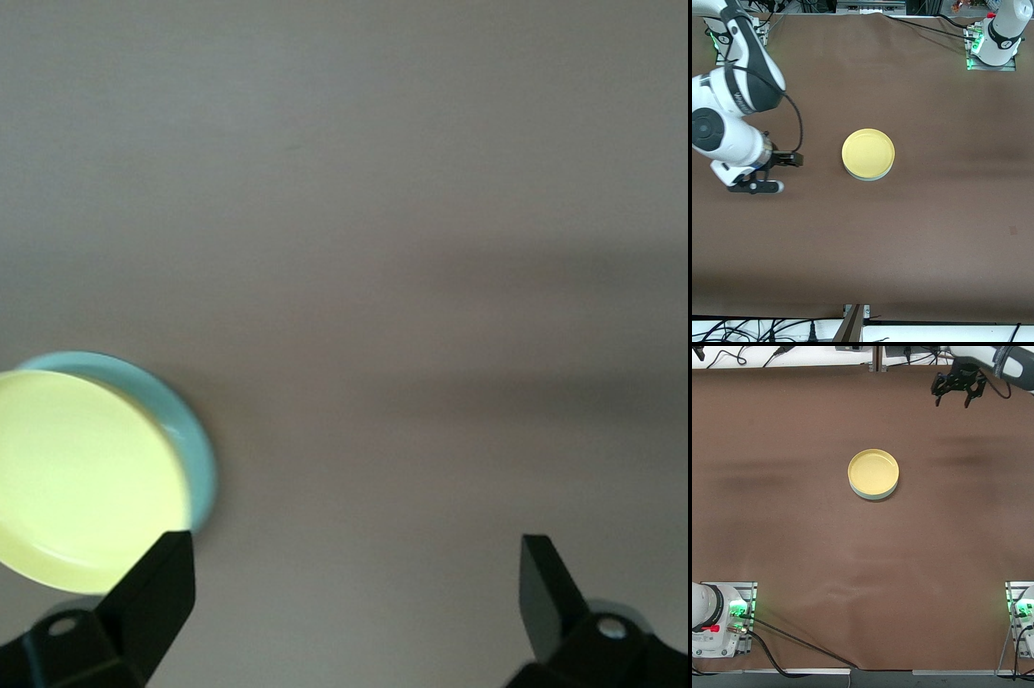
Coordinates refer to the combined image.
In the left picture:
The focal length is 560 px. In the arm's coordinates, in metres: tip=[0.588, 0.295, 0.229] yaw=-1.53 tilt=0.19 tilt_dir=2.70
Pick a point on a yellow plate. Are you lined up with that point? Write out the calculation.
Yellow plate: at (60, 480)
Spot straight below the gripper: (410, 339)
Error right in the picture ≈ -0.269 m
Error up in the picture ≈ -0.110 m
Picture right, in the arm's axes = (cos(yaw), sin(yaw)) = (cos(-1.53), sin(-1.53)) = (0.041, -0.999)
Picture up, in the arm's axes = (-sin(yaw), cos(yaw)) = (0.999, 0.041)
Move = error right × picture right + error up × picture up = -0.269 × (0.041, -0.999) + (-0.110) × (0.999, 0.041) = (-0.121, 0.264) m
Target = tip + move = (0.588, 0.295) + (-0.121, 0.264) = (0.467, 0.559) m
Distance to move = √((-0.121)² + 0.264²) = 0.290 m
Lined up (within 0.02 m)? 0.290 ≥ 0.02, so no
